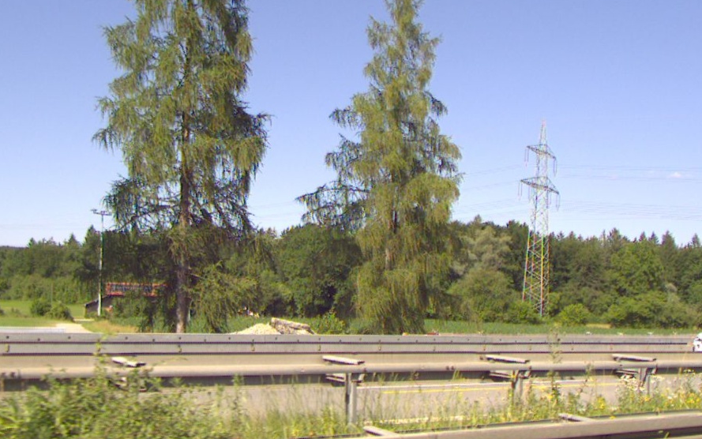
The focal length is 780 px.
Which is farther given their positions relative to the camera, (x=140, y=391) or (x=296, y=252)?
(x=296, y=252)

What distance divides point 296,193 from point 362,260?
12.4ft

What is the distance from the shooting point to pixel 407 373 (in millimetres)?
7418

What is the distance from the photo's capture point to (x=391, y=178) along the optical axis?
27.1 m

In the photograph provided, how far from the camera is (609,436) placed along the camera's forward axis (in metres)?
6.19

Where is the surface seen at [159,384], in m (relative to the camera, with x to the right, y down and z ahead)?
(-1.25, 1.02, 4.87)

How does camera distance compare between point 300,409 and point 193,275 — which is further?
point 193,275

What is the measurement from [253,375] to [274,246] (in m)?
16.6

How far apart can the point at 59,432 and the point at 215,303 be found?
17760 mm

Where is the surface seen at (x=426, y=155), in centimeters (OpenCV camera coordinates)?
(256, -215, 2869)

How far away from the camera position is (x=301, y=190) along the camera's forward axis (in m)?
28.9

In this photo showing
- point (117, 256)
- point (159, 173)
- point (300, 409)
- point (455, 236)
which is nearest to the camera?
point (300, 409)

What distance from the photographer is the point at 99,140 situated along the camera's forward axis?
22724 mm

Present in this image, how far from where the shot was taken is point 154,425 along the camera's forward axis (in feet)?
14.2

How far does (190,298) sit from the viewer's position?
24.3 meters

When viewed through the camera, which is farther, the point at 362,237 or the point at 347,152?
the point at 347,152

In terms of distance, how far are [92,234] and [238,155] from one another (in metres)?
5.32

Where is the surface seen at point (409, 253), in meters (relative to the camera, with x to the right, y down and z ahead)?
(1.92, 1.14, 26.76)

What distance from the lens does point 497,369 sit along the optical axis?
7.11 meters

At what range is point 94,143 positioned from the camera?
2251 centimetres

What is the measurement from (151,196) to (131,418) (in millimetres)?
19810

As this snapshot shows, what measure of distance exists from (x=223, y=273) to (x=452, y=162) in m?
10.1

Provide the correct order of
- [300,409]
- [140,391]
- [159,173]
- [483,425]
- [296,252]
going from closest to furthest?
[140,391]
[483,425]
[300,409]
[159,173]
[296,252]
